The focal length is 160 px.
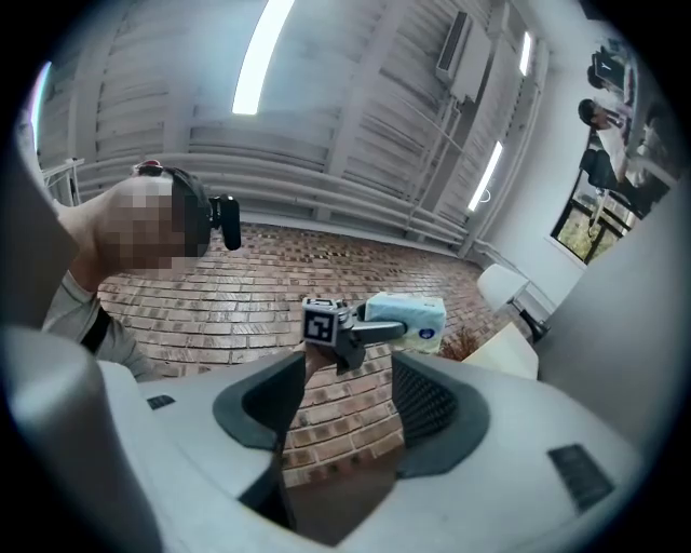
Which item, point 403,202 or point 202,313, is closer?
point 202,313

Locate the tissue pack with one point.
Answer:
(409, 315)

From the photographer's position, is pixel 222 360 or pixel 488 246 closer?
pixel 222 360

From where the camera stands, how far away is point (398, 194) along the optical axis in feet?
7.059

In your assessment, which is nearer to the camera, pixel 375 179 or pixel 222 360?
pixel 222 360

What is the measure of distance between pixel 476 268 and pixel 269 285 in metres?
3.507

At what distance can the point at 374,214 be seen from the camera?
1.788 m

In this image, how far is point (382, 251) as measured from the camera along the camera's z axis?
161.1cm

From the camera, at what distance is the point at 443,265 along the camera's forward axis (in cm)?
196.9

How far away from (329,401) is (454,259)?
285.1 centimetres

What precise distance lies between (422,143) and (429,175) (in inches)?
18.67

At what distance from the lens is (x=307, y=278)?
887 millimetres

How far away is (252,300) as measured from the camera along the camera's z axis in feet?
2.095

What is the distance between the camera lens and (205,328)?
1.507ft

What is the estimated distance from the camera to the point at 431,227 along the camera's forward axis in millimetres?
2193

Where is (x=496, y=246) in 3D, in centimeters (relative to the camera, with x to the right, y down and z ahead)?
(305.2, -56.5, 260.9)

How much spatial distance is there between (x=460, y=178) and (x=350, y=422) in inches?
132.81

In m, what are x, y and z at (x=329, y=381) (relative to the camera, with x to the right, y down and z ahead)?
(-0.054, 0.356, 0.482)
